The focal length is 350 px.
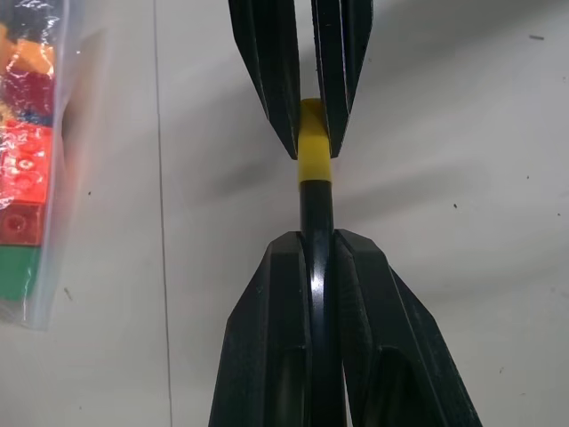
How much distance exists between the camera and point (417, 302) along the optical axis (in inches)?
2.69

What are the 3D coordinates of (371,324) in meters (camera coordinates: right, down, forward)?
(0.015, 0.019, 0.062)

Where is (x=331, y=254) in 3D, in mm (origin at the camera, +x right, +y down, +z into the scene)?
(12, 10, 90)

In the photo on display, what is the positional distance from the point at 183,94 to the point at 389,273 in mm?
224

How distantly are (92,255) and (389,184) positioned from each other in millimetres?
215

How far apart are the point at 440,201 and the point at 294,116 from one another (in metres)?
0.080

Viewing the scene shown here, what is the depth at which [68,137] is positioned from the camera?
0.311 metres

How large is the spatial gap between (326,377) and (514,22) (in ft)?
0.555

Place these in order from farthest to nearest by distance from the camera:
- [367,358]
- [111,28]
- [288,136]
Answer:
[111,28] > [288,136] > [367,358]

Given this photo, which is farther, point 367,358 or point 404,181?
point 404,181

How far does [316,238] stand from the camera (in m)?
0.093

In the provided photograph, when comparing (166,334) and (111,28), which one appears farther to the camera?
(111,28)

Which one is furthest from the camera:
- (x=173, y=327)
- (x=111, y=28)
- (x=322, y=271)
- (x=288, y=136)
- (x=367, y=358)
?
(x=111, y=28)

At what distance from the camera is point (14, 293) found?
0.888ft

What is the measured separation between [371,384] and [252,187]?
0.148m

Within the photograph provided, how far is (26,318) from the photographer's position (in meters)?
0.275

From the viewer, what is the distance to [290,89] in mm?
101

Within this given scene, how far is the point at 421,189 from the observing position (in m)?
0.153

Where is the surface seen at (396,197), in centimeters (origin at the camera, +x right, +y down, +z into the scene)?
(5.0, -0.8, 15.7)

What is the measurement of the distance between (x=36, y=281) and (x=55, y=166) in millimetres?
94

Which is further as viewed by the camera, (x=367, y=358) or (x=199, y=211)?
(x=199, y=211)

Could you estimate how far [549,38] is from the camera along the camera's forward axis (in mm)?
144

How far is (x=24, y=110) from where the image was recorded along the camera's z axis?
0.931ft
